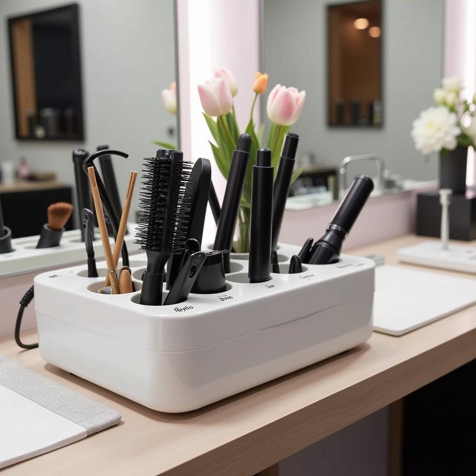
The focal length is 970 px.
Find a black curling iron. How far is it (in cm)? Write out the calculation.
Pixel: (342, 221)
Endpoints: (317, 263), (368, 177)
Size in the image = √((368 − 317)² + (263 − 177)²) = 100 px
True size ≈ 13.4 cm
Distance from the camera = focal length × true size / size in the image = 970 × 13.4 / 100 = 130.0 cm
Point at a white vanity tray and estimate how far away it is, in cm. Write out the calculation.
Pixel: (203, 330)
Endpoints: (41, 344), (370, 316)
Size in the image = √((370 − 41)² + (344 − 316)²) = 330 px
True size ≈ 38.3 cm
Distance from the camera = focal length × true size / size in the image = 970 × 38.3 / 330 = 112.6 cm
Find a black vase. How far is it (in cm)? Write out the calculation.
Pixel: (454, 170)
Endpoints: (452, 192), (458, 145)
Size in the image = √((458 − 452)² + (192 − 145)²) = 47 px
True size ≈ 10.2 cm
Distance from the camera = focal length × true size / size in the image = 970 × 10.2 / 47 = 210.5 cm
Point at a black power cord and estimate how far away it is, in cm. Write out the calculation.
Pixel: (20, 317)
Endpoints: (22, 348), (32, 286)
Size in the image = √((32 − 22)² + (348 − 286)²) = 63 px
True size ≈ 8.2 cm
Distance from the camera = focal length × true size / size in the image = 970 × 8.2 / 63 = 126.3 cm
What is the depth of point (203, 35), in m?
1.586
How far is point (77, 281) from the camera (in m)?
1.176
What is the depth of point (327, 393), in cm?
114.3
